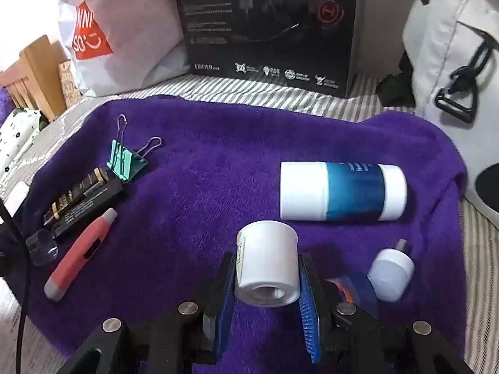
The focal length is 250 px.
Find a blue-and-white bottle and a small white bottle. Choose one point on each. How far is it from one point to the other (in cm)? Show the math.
Blue-and-white bottle: pixel (342, 191), depth ~ 13.6 cm
Small white bottle: pixel (266, 270), depth ~ 10.1 cm
Gap across the image ~ 5.3 cm
Depth gap = 13.6 - 10.1 = 3.5 cm
Total distance = sqrt(gap across the image**2 + depth gap**2) = sqrt(5.3**2 + 3.5**2) = 6.4 cm
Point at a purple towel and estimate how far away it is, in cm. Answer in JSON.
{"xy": [221, 171], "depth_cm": 19.2}
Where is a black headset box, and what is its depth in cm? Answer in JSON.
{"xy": [266, 7], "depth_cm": 20.5}
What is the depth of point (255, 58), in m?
0.262
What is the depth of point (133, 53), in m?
0.252
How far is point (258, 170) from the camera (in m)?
0.189
